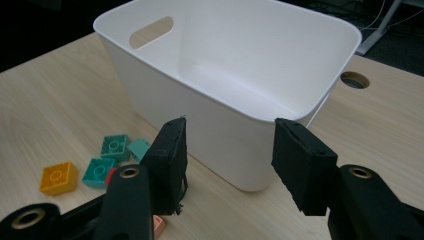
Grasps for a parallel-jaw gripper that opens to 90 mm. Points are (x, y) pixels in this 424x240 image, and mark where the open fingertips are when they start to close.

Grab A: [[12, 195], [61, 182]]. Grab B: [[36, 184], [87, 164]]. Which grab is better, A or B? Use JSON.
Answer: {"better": "B", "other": "finger_hits_object"}

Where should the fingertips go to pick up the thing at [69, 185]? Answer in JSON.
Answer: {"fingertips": [[46, 214], [74, 154]]}

